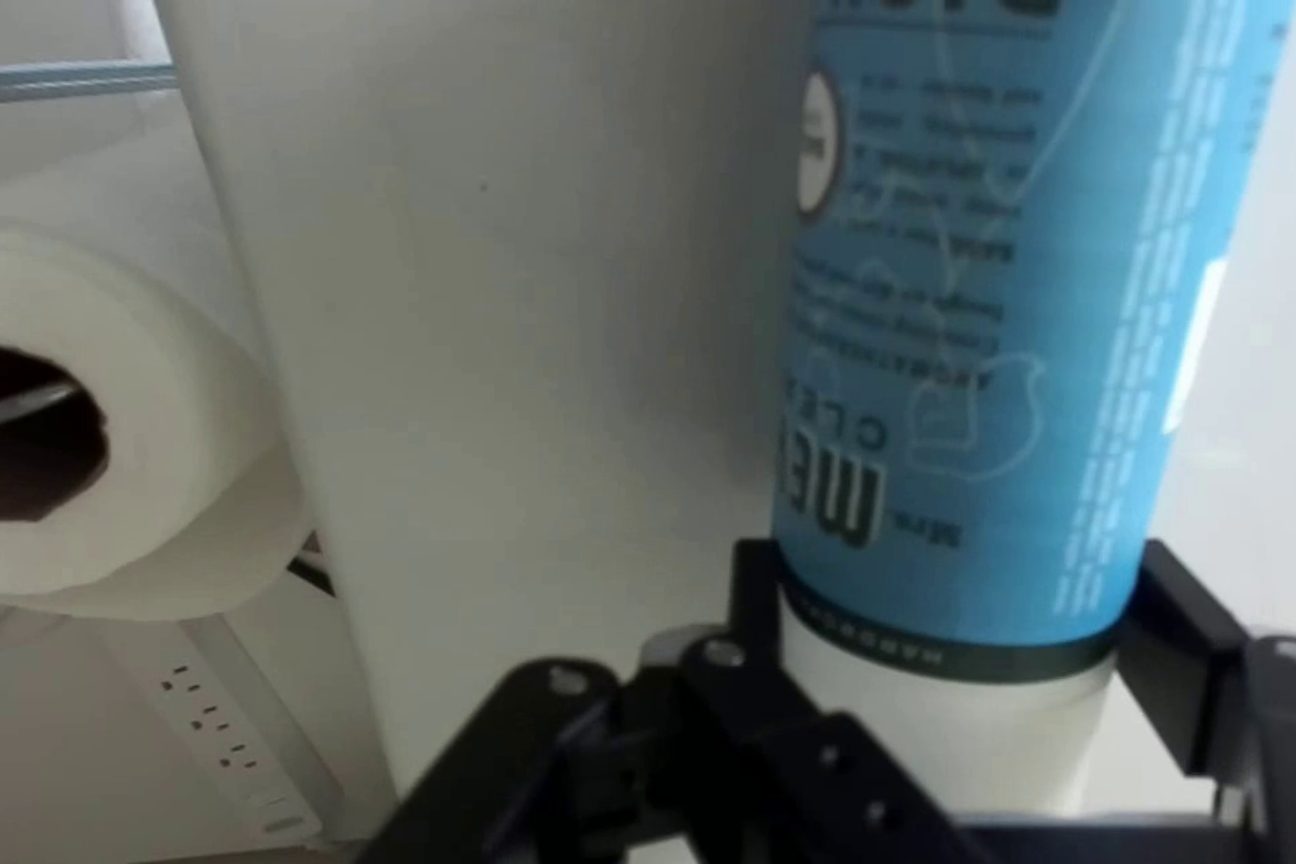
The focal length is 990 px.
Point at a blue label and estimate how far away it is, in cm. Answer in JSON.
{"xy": [1032, 126], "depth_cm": 11.2}
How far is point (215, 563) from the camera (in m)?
0.226
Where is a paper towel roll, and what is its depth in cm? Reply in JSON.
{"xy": [114, 508], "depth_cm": 21.4}
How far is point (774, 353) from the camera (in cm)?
18.2
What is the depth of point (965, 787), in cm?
15.3
